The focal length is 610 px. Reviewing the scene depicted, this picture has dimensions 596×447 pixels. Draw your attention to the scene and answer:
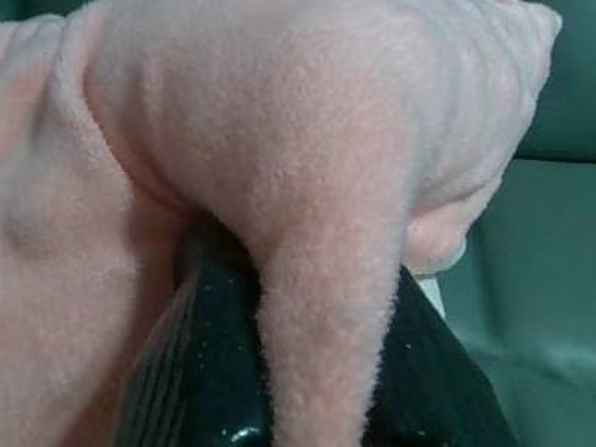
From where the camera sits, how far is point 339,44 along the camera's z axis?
0.071m

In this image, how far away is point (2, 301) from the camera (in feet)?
0.316

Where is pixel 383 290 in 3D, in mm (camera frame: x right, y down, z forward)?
(9, 7, 63)

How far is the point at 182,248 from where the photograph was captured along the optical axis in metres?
0.089

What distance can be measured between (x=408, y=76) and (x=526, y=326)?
20.08 inches

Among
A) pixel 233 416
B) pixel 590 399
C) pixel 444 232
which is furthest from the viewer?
pixel 590 399

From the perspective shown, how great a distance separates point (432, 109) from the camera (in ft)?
0.260

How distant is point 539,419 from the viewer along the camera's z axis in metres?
0.482

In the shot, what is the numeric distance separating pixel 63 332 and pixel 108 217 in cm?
2.0

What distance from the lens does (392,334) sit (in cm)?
6.4

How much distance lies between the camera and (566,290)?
22.36 inches

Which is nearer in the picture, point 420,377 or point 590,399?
point 420,377

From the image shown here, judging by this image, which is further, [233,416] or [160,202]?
[160,202]

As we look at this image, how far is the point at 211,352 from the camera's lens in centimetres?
6.1

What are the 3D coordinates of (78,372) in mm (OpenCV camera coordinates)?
(-35, 24, 95)

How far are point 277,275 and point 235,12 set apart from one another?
0.130 ft

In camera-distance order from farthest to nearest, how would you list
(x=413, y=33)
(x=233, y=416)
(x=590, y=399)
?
(x=590, y=399)
(x=413, y=33)
(x=233, y=416)

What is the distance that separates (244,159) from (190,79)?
1.8 cm

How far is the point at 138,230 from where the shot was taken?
97 mm

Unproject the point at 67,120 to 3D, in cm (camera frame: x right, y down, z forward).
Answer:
(-3.9, -1.8, 10.0)

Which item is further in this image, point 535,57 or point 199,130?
point 535,57

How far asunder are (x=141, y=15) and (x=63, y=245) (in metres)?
0.040

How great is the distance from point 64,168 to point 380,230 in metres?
0.059
